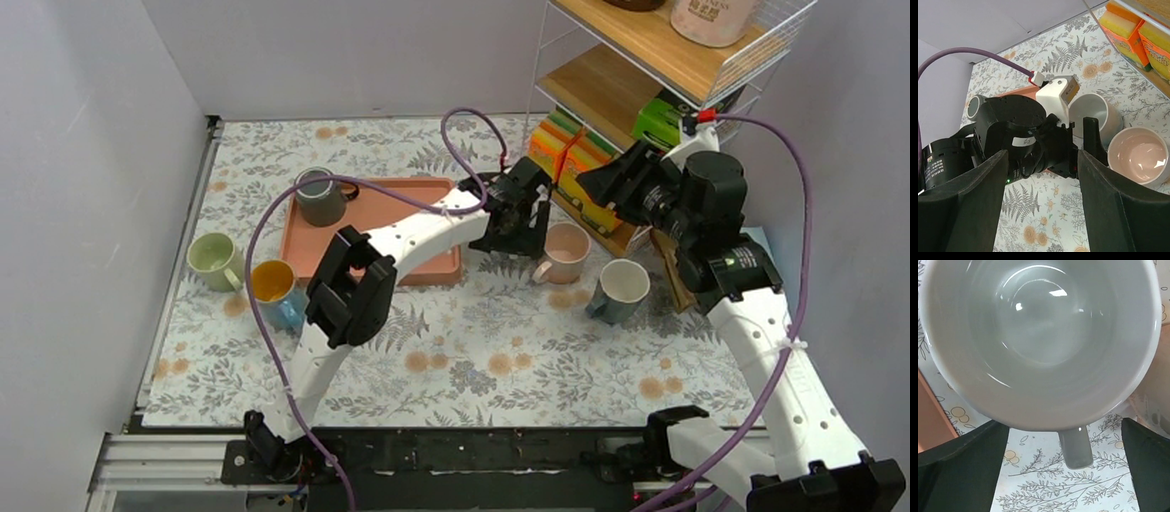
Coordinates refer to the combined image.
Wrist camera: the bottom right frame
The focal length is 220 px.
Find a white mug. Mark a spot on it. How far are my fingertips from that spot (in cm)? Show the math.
Where the fingertips would meet: pixel (1064, 422), depth ≈ 14.9 cm
White mug: pixel (1040, 339), depth ≈ 15.6 cm
Forward = object depth − fingertip depth = 15.6 − 14.9 = 0.7 cm
Right of the fingertips ≈ -1.7 cm
Down from the fingertips ≈ -5.9 cm
Distance = √(forward² + right² + down²) = √(0.7² + (-1.7)² + (-5.9)²) = 6.2 cm
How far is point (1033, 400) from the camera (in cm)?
10.7
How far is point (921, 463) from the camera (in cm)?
7.0
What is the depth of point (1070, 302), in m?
0.150
